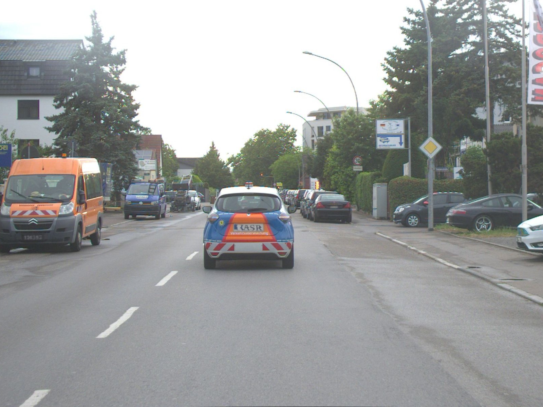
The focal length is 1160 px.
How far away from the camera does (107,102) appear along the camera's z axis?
2854 inches

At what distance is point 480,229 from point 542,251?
1073 centimetres

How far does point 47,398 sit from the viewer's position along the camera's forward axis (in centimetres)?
859

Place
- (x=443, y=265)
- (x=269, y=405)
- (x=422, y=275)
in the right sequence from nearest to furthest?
(x=269, y=405) → (x=422, y=275) → (x=443, y=265)

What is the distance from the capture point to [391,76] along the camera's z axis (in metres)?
64.9

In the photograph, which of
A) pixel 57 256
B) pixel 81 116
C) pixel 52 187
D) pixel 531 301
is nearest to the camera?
pixel 531 301

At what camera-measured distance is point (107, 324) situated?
43.8 feet

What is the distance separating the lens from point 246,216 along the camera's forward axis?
20974 mm

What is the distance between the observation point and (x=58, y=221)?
29303mm

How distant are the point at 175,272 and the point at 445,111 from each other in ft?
111

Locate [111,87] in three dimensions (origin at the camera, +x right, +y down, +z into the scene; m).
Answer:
(-10.07, -7.26, 73.40)

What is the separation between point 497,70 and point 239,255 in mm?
34396

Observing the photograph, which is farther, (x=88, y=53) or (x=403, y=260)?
(x=88, y=53)

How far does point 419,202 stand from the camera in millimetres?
48017

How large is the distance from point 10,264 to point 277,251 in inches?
253

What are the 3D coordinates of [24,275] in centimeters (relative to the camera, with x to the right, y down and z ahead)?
(-447, 129, 2116)

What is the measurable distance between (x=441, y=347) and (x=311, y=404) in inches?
125

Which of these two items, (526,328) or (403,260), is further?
(403,260)

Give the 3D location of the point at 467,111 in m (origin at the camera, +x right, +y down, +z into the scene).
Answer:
(9.01, -4.23, 53.39)

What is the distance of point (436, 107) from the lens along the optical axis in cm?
5278

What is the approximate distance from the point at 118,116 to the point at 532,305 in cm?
6003

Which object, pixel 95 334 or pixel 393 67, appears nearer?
pixel 95 334

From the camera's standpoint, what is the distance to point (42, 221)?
95.8 feet
